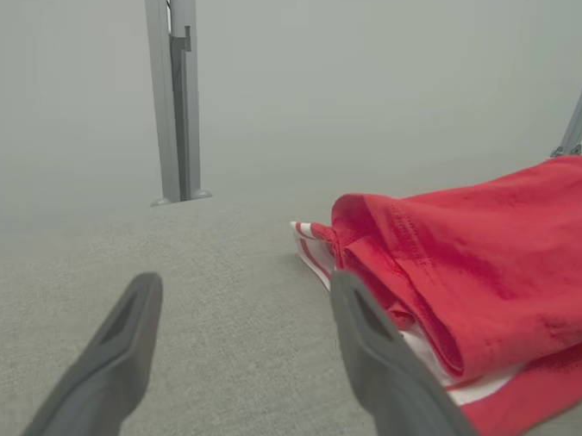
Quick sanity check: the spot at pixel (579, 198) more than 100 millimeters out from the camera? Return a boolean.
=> true
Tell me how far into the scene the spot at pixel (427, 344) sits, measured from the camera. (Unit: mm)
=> 218 millimeters
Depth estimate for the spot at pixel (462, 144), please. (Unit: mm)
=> 968 millimeters
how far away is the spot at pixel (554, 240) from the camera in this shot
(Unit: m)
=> 0.239 meters
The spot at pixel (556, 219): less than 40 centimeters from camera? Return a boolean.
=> true
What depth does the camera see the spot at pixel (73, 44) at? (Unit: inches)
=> 21.7 inches
